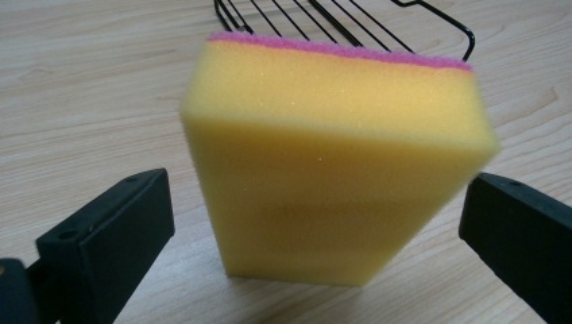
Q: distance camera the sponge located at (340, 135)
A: 63 millimetres.
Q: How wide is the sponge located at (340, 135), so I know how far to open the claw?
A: 67 millimetres.
